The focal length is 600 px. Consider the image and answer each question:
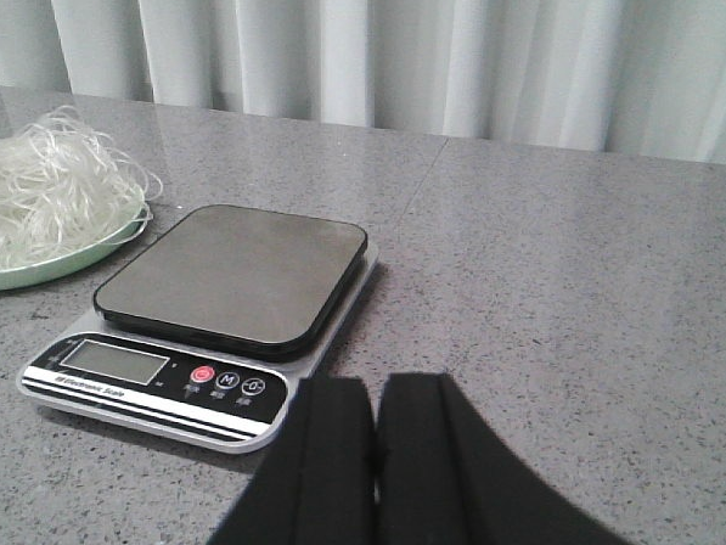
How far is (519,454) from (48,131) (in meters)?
0.396

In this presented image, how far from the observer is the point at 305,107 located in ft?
2.549

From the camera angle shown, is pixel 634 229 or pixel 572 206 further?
pixel 572 206

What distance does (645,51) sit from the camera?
0.624 metres

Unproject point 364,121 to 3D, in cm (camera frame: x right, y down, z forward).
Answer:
(0.1, -18.3, 72.1)

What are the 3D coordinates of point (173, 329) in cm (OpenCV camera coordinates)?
(-10.5, 3.1, 33.2)

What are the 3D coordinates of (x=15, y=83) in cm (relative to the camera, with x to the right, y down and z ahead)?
(-50.0, -27.2, 86.1)

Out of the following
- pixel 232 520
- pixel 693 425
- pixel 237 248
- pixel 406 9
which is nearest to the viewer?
pixel 232 520

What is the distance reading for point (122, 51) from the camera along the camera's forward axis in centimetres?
80.5

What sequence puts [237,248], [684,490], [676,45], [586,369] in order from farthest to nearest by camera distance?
1. [676,45]
2. [237,248]
3. [586,369]
4. [684,490]

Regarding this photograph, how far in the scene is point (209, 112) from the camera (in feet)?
2.509

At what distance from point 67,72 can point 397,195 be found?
1.976 ft

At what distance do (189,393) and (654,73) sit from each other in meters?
0.582

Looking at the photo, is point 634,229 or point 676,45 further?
point 676,45

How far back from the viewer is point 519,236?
490 millimetres

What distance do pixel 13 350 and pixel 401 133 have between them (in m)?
0.479

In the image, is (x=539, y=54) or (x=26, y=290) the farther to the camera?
(x=539, y=54)

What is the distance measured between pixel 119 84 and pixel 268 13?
0.258 meters

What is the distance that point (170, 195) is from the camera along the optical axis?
1.818 feet

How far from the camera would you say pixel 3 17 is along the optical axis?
2.681ft

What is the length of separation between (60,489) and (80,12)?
0.694 metres

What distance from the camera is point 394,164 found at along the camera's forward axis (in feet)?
2.042

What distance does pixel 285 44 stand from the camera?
728mm
